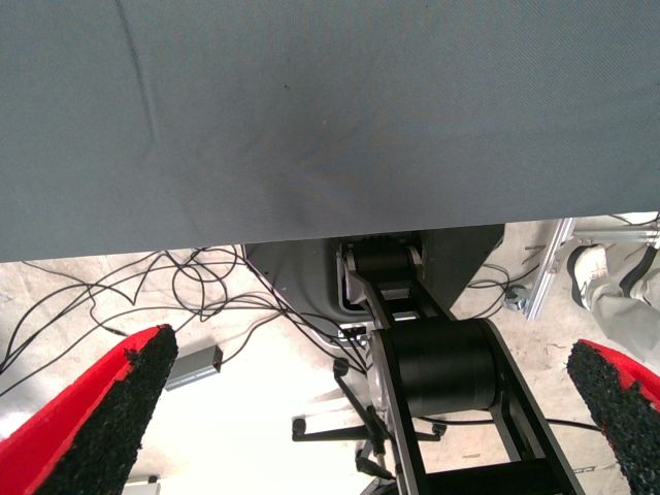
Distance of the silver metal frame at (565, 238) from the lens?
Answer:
118.5 cm.
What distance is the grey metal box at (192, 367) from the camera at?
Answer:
134.7 cm.
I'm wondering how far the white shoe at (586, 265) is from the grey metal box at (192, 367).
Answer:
131.4 cm.
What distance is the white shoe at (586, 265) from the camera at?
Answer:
123.4 cm.
